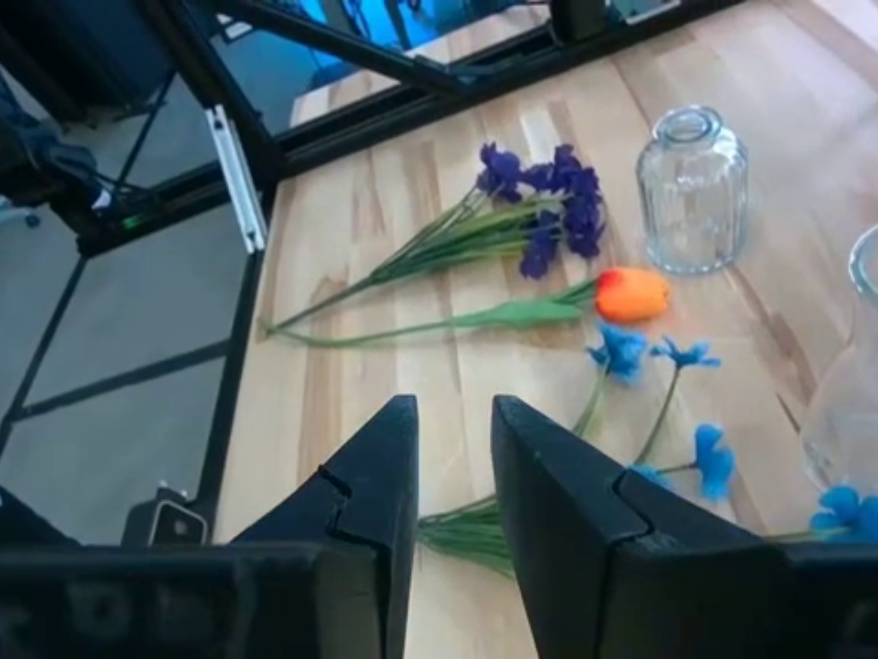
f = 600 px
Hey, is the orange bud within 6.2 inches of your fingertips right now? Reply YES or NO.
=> NO
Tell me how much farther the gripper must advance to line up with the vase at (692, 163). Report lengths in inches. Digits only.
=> 9.7
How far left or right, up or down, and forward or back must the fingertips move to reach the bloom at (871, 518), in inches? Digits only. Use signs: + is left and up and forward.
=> (-7.5, -4.5, 4.6)
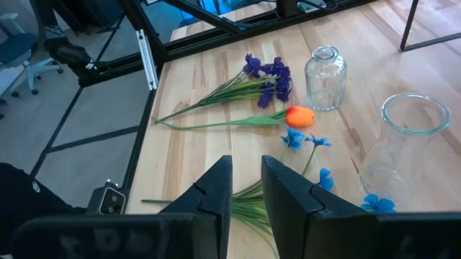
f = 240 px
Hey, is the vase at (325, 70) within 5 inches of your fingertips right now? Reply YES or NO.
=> NO
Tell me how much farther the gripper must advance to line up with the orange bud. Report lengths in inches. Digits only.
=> 10.1
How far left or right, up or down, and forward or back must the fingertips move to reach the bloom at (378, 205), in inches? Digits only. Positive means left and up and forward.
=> (-6.5, -5.0, 5.1)
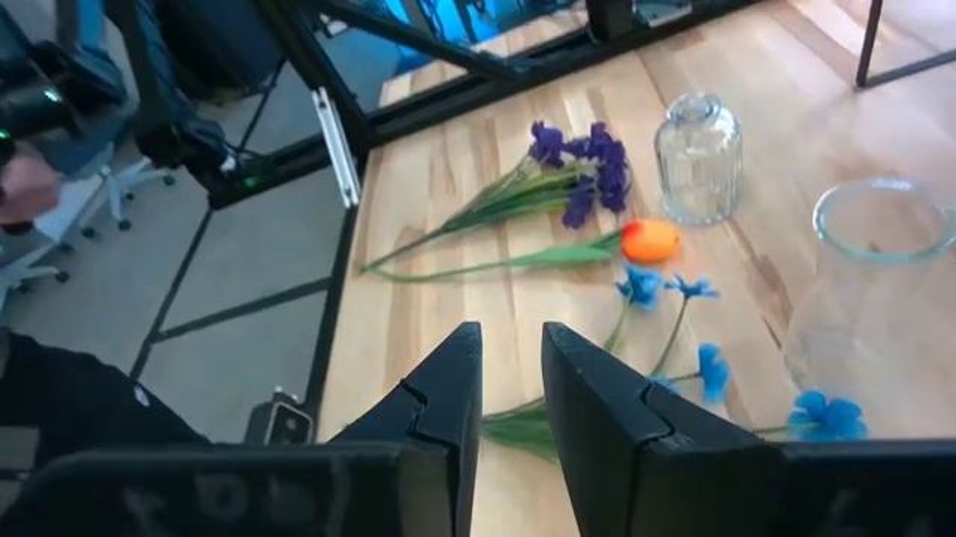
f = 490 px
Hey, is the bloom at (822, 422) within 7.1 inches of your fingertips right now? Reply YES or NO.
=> NO
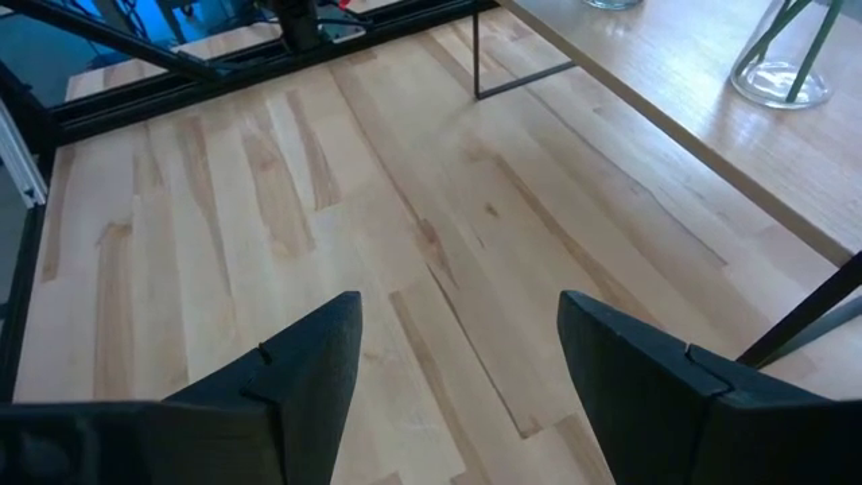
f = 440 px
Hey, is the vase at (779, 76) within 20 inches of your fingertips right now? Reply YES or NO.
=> YES
